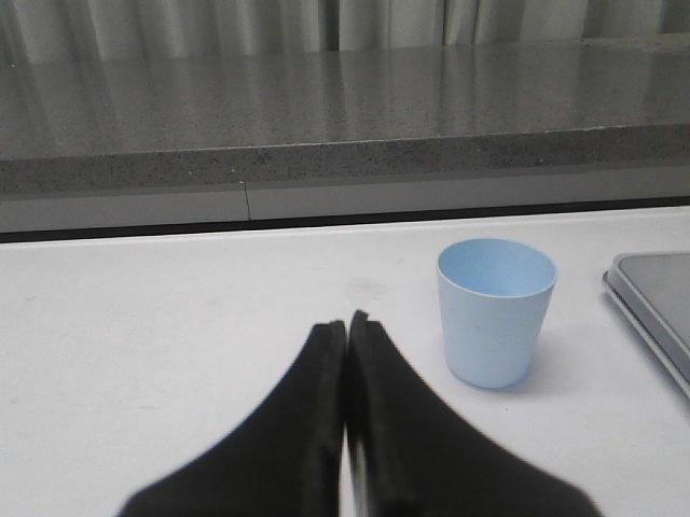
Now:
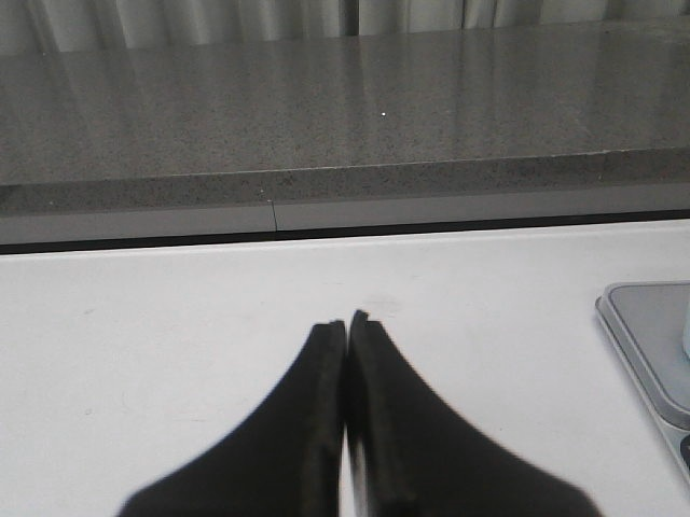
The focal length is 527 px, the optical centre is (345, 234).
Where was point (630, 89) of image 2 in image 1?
[618, 83]
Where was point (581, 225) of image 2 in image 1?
[577, 212]
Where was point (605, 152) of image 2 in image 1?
[601, 128]
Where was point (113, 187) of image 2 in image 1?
[67, 166]
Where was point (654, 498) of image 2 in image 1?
out of view
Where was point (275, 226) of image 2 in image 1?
[248, 215]
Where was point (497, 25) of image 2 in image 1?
[478, 42]
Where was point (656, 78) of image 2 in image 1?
[642, 75]
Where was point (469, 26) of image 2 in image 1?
[450, 43]
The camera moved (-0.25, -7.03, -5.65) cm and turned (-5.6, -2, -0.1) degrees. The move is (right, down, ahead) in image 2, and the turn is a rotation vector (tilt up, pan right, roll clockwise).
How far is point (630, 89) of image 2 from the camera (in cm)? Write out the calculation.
Match in image 1: (618, 83)
Lens distortion: small
Corrected for the turn = (618, 83) rotated by (5.6, 2, 0.1) degrees = (652, 22)
Shift in y = 22 - 89 = -67 px
Pixels from centre = 22 - 234 = -212 px
Depth = (focal length · move down - pixels from centre · move ahead) / shift = (527 · (-7.03) - (-212) · (-5.65)) / (-67) = (-3704.81 - 1197.8) / (-67) = -4902.61 / (-67) = 73.2 cm
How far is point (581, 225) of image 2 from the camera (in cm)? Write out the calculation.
Match in image 1: (577, 212)
Lens distortion: small
Corrected for the turn = (577, 212) rotated by (5.6, 2, 0.1) degrees = (602, 160)
Shift in y = 160 - 225 = -65 px
Pixels from centre = 160 - 234 = -74 px
Depth = (focal length · move down - pixels from centre · move ahead) / shift = (527 · (-7.03) - (-74) · (-5.65)) / (-65) = (-3704.81 - 418.1) / (-65) = -4122.91 / (-65) = 63.4 cm
